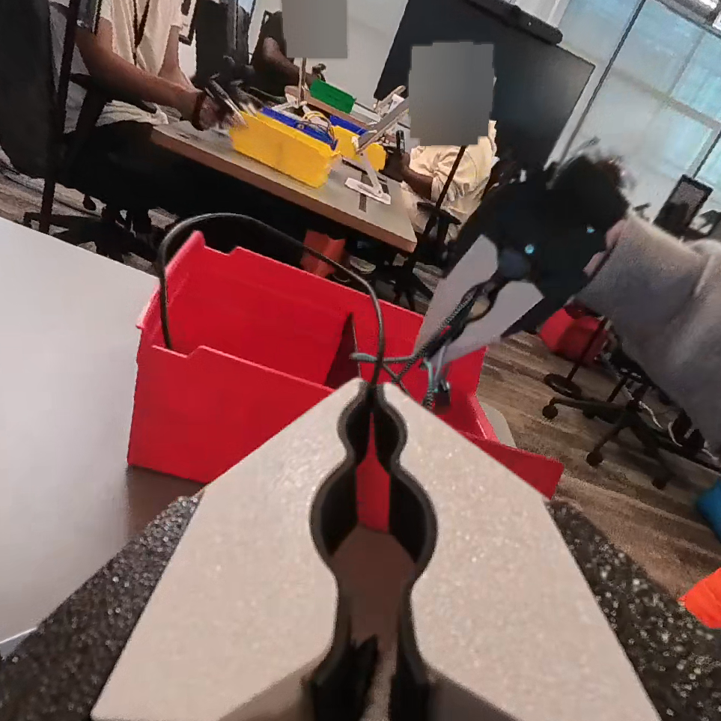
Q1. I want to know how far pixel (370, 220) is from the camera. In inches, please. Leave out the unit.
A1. 70.4

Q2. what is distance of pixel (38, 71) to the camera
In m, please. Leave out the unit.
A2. 1.851

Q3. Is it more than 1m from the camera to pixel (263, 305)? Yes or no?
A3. No.

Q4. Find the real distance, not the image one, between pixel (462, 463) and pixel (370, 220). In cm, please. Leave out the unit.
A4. 172.9

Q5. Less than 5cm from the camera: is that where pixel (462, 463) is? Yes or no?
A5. No.

